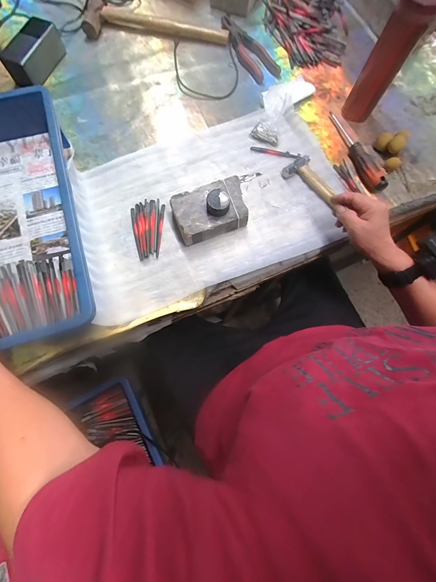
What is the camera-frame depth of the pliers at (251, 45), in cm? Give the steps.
Edges: (225, 15), (277, 78)
Real size parallel to the image plane: about 18.9 cm
Size in the image = sqrt((277 - 225)^2 + (78 - 15)^2) = 82 px
Focal length: about 250 px
Depth = focal length * real size / size in the image = 250 * 18.9 / 82 = 57.6 cm
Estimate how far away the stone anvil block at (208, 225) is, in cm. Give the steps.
Edges: (174, 223), (243, 200)
Real size parallel to the image plane: about 12.4 cm
Size in the image = sqrt((243 - 174)^2 + (223 - 200)^2) = 73 px
Depth = focal length * real size / size in the image = 250 * 12.4 / 73 = 42.5 cm
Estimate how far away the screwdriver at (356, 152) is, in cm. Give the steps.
Edges: (331, 111), (373, 194)
Real size parallel to the image plane: about 18.0 cm
Size in the image = sqrt((373 - 331)^2 + (194 - 111)^2) = 93 px
Depth = focal length * real size / size in the image = 250 * 18.0 / 93 = 48.4 cm
